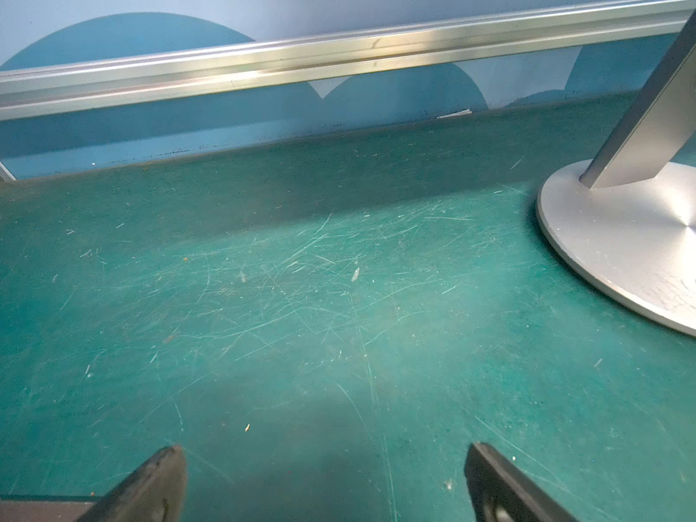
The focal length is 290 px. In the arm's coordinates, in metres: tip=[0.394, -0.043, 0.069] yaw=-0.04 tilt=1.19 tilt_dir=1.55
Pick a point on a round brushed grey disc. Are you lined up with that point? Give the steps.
Round brushed grey disc: at (655, 238)
Going straight down, the gripper lands at: (334, 477)
Gap right in the image ≈ 0.235 m
Gap up in the image ≈ 0.132 m
Image right, in the arm's axes = (cos(yaw), sin(yaw)) = (cos(-0.04), sin(-0.04)) = (0.999, -0.040)
Image up, in the arm's axes = (-sin(yaw), cos(yaw)) = (0.040, 0.999)
Move = gap right * image right + gap up * image up = 0.235 * (0.999, -0.040) + 0.132 * (0.040, 0.999) = (0.240, 0.122) m
Goal = tip + move = (0.394, -0.043) + (0.240, 0.122) = (0.634, 0.079) m
Distance to move = sqrt(0.240^2 + 0.122^2) = 0.269 m
Lined up (within 0.02 m)? 0.269 >= 0.02, so no
